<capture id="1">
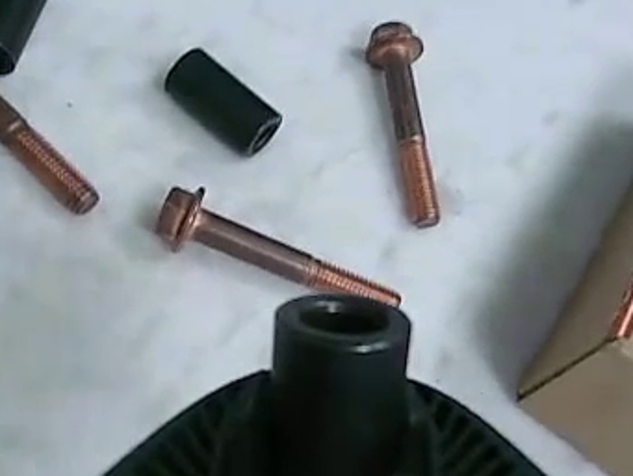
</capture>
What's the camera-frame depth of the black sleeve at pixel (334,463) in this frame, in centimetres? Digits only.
11.8
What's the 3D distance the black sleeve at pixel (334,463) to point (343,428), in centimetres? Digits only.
0.6
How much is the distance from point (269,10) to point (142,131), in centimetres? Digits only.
7.1
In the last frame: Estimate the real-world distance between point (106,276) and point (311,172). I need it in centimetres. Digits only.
7.1
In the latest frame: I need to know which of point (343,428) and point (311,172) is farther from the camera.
point (311,172)
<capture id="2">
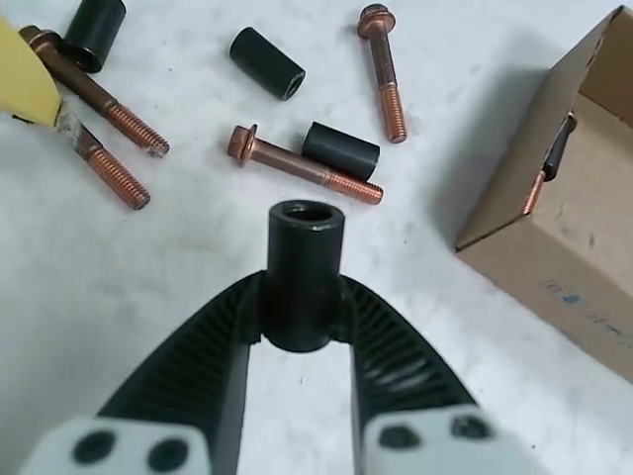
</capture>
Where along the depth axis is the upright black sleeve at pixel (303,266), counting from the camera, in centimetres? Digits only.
11.3
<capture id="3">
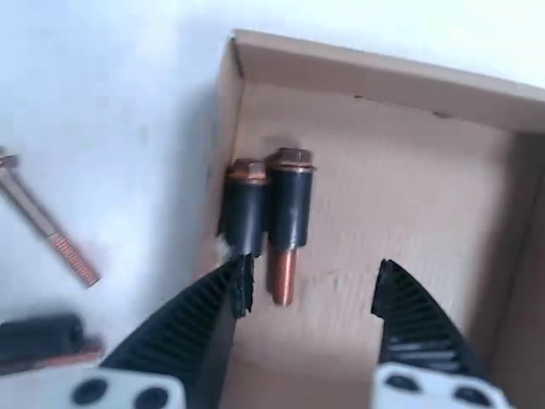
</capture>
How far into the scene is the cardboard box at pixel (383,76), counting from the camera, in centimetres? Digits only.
14.0
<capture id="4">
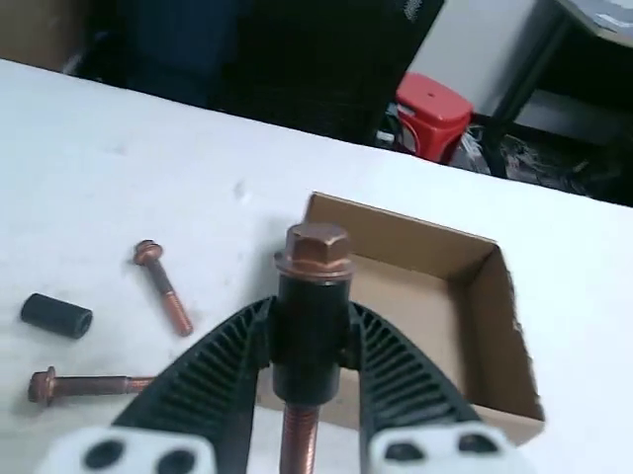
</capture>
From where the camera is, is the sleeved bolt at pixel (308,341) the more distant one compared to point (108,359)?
no
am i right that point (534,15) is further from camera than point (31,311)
yes
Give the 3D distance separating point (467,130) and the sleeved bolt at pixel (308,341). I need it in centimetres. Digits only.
214.2
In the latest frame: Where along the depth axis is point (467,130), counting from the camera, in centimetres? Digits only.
208.6
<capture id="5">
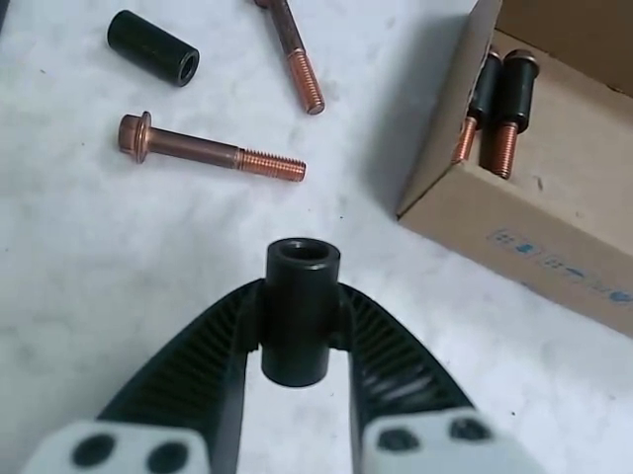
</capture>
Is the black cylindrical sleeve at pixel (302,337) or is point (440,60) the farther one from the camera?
point (440,60)
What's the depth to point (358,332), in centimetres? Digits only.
10.8
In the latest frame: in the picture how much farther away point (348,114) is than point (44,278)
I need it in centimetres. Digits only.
5.4
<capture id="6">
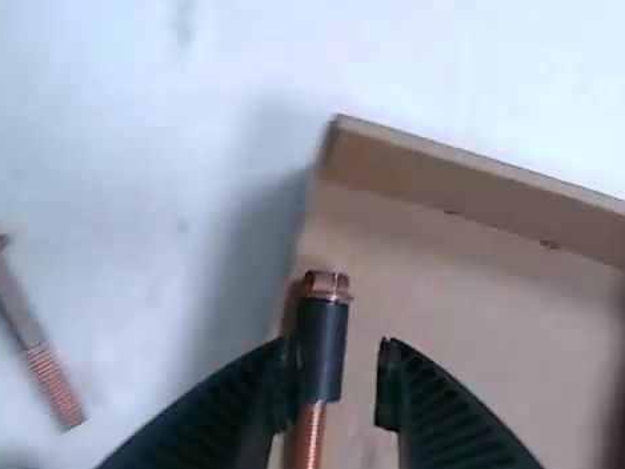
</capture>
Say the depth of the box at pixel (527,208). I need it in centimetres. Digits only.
18.2
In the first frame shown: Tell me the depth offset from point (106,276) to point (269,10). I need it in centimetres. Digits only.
6.6
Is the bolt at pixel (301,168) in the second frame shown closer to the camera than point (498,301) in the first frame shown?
yes
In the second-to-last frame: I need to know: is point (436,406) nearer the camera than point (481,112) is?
yes
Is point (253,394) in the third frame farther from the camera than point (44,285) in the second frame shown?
yes
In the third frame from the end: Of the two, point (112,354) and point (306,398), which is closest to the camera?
point (306,398)
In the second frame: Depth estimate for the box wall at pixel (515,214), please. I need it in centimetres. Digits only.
17.2
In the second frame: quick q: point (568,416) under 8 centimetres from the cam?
no
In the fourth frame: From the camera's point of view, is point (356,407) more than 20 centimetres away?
yes
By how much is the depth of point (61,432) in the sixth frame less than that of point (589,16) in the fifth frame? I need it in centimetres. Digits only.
3.1
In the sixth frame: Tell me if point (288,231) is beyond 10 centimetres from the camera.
yes
